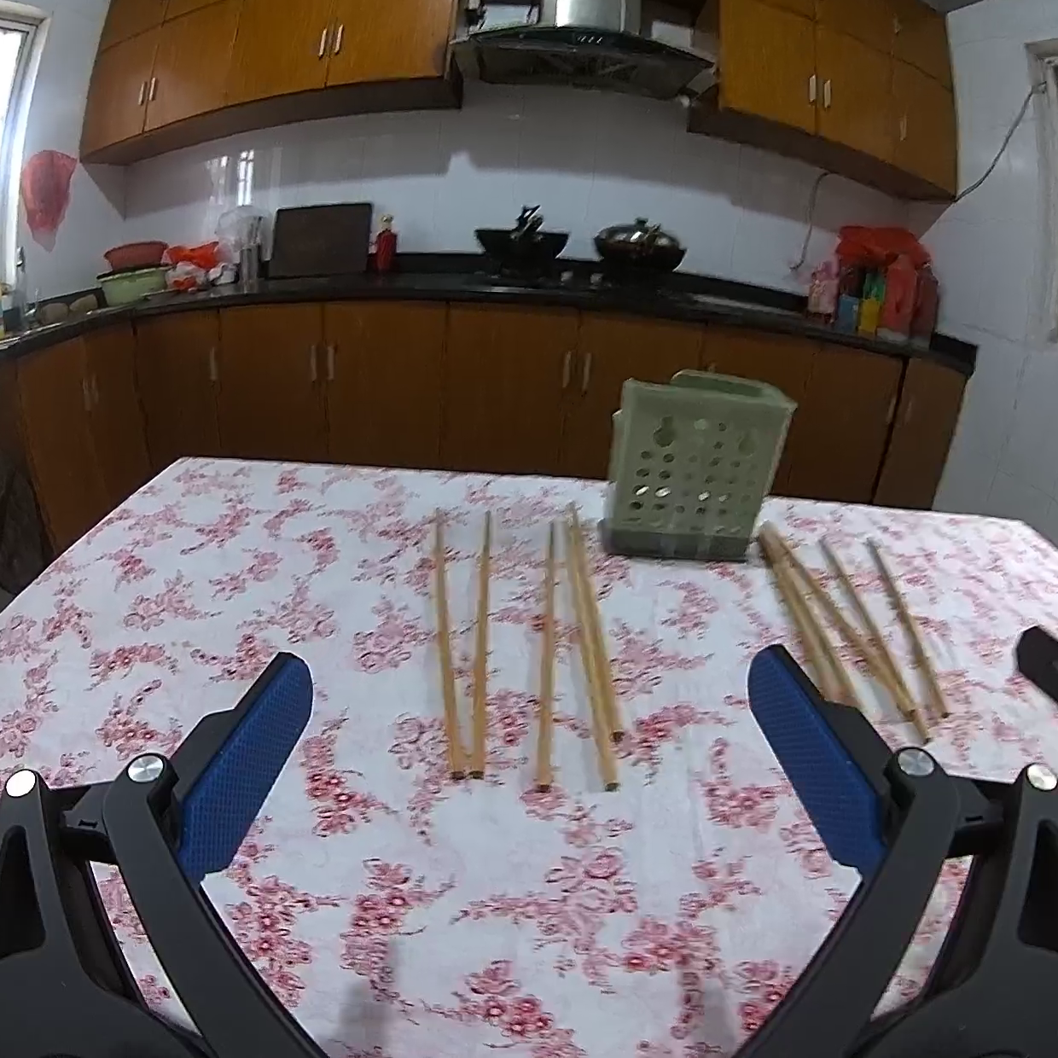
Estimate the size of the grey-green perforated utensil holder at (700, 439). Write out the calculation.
Actual size ≈ 15.7 cm
Edges: (687, 558), (709, 373)
Size in pixels = √((709 − 687)² + (558 − 373)²) = 186 px
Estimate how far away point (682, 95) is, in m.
1.548
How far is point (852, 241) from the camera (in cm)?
171.0
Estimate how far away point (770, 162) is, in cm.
168.1
